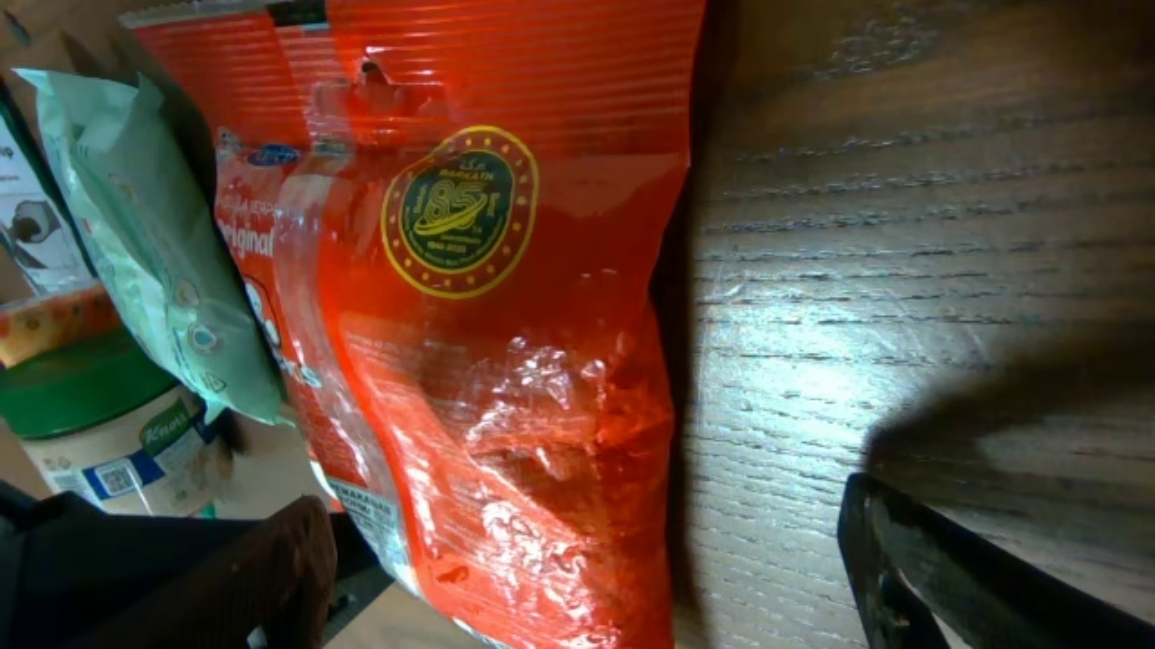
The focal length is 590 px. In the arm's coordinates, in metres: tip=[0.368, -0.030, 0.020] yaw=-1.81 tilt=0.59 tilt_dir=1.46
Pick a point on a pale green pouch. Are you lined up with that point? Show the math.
Pale green pouch: pixel (134, 197)
Spot straight below the gripper: (613, 487)
Error right in the image: about -0.174 m
Error up in the image: about 0.025 m
Image right, in the arm's axes = (cos(yaw), sin(yaw)) = (cos(-1.81), sin(-1.81)) = (-0.237, -0.972)
Image up, in the arm's axes = (-sin(yaw), cos(yaw)) = (0.972, -0.237)
Move = error right * image right + error up * image up = -0.174 * (-0.237, -0.972) + 0.025 * (0.972, -0.237) = (0.066, 0.163) m
New position = tip + move = (0.368, -0.030) + (0.066, 0.163) = (0.434, 0.133) m
Distance to move = sqrt(0.066^2 + 0.163^2) = 0.176 m
Lined up (within 0.02 m)? 0.176 >= 0.02, so no
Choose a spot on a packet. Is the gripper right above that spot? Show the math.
Packet: pixel (479, 161)
Spot straight below the gripper: (613, 487)
Error right in the image: about -0.030 m
Error up in the image: about 0.053 m
Image right, in the arm's axes = (cos(yaw), sin(yaw)) = (cos(-1.81), sin(-1.81)) = (-0.237, -0.972)
Image up, in the arm's axes = (-sin(yaw), cos(yaw)) = (0.972, -0.237)
Move = error right * image right + error up * image up = -0.030 * (-0.237, -0.972) + 0.053 * (0.972, -0.237) = (0.059, 0.017) m
New position = tip + move = (0.368, -0.030) + (0.059, 0.017) = (0.427, -0.013) m
Distance to move = sqrt(0.059^2 + 0.017^2) = 0.061 m
Lined up (within 0.02 m)? 0.061 >= 0.02, so no
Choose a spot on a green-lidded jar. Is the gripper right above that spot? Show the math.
Green-lidded jar: pixel (101, 415)
Spot straight below the gripper: (613, 487)
Error right in the image: about -0.234 m
Error up in the image: about -0.074 m, after correcting for the viewing angle (in raw pixels, the point is above the landing spot)
Image right, in the arm's axes = (cos(yaw), sin(yaw)) = (cos(-1.81), sin(-1.81)) = (-0.237, -0.972)
Image up, in the arm's axes = (-sin(yaw), cos(yaw)) = (0.972, -0.237)
Move = error right * image right + error up * image up = -0.234 * (-0.237, -0.972) + (-0.074) * (0.972, -0.237) = (-0.016, 0.245) m
New position = tip + move = (0.368, -0.030) + (-0.016, 0.245) = (0.352, 0.215) m
Distance to move = sqrt((-0.016)^2 + 0.245^2) = 0.246 m
Lined up (within 0.02 m)? 0.246 >= 0.02, so no
